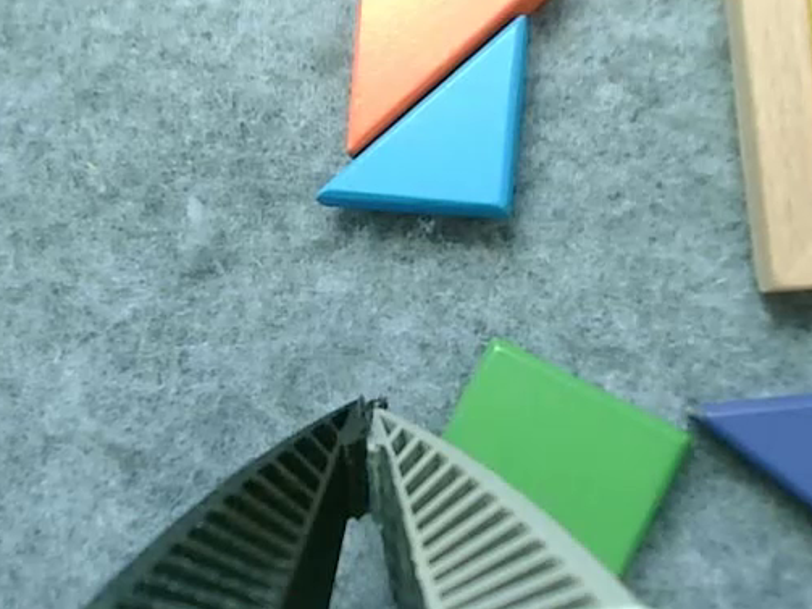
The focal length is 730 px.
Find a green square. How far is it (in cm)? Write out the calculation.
Position in the image: (593, 459)
Edge pixels: (458, 405), (656, 505)
Apparent size = sqrt((656 - 458)^2 + (505 - 405)^2) = 222 px
Real size ≈ 3.5 cm
Depth = focal length * real size / apparent size = 730 * 3.5 / 222 = 11.5 cm
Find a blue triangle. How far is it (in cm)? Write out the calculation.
Position in the image: (446, 160)
Edge pixels: (418, 104), (511, 210)
Apparent size = sqrt((511 - 418)^2 + (210 - 104)^2) = 141 px
Real size ≈ 2.5 cm
Depth = focal length * real size / apparent size = 730 * 2.5 / 141 = 12.9 cm
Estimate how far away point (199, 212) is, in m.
0.141
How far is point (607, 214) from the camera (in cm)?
12.8
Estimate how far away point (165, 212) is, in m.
0.142
